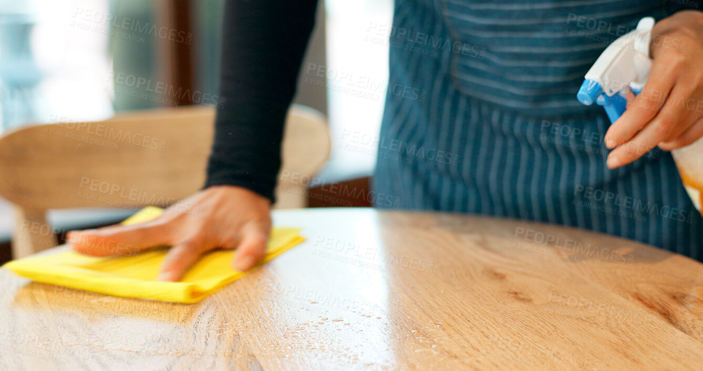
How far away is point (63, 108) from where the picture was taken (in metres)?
2.39

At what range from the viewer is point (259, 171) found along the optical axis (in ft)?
2.70

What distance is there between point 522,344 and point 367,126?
2653 millimetres

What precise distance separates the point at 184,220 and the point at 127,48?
1808 millimetres

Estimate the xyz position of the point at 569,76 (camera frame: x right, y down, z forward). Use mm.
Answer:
(232, -116, 795)

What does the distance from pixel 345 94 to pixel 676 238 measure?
2278 millimetres

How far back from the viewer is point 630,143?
0.61 m

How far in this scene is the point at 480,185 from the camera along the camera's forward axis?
0.91 m

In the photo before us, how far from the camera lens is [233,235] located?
0.78 metres

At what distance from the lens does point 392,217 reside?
90cm

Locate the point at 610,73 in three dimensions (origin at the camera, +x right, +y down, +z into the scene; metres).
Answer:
(0.21, -0.09, 0.59)

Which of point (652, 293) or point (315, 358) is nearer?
point (315, 358)

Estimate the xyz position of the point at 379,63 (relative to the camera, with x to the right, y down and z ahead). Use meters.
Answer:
(0.12, -0.52, 3.19)

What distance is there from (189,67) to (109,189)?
1403mm

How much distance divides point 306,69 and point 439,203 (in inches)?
78.9

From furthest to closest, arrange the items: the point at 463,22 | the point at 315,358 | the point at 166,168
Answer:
the point at 166,168, the point at 463,22, the point at 315,358

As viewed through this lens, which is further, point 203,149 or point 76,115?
point 76,115

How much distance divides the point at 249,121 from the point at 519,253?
1.05ft

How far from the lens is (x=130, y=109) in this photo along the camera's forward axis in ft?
8.17

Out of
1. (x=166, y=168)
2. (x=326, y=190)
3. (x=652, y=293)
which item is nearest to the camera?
(x=652, y=293)

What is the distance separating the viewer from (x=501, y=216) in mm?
917

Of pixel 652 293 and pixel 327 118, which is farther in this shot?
pixel 327 118

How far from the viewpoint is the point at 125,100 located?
2478mm
